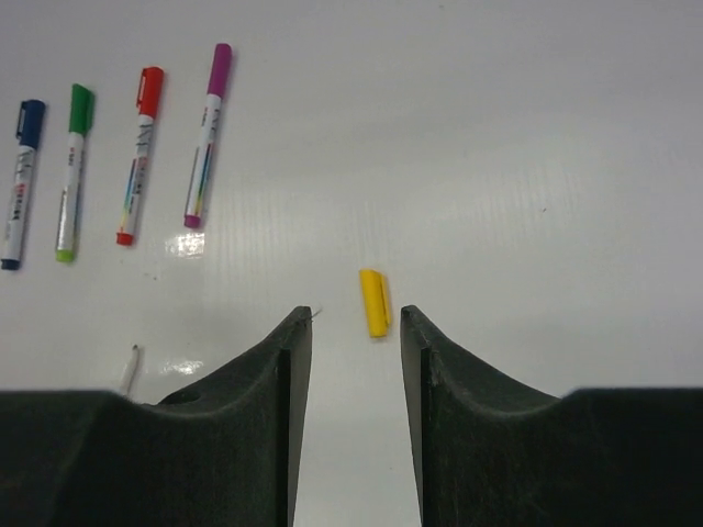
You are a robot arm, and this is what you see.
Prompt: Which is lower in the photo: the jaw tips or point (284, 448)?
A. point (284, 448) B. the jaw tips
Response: A.

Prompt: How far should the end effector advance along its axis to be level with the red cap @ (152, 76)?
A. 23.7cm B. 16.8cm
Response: A.

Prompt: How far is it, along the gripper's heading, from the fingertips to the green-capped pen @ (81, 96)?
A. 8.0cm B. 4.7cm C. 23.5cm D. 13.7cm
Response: C.

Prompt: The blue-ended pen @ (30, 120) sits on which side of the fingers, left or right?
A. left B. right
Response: A.

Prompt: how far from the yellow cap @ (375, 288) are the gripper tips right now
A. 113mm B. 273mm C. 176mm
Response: A.

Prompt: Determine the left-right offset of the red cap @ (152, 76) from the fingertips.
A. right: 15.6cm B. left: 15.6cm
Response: B.

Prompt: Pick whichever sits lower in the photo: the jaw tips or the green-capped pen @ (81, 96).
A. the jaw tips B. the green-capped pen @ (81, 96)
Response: A.

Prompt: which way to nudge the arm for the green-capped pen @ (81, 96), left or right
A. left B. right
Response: A.

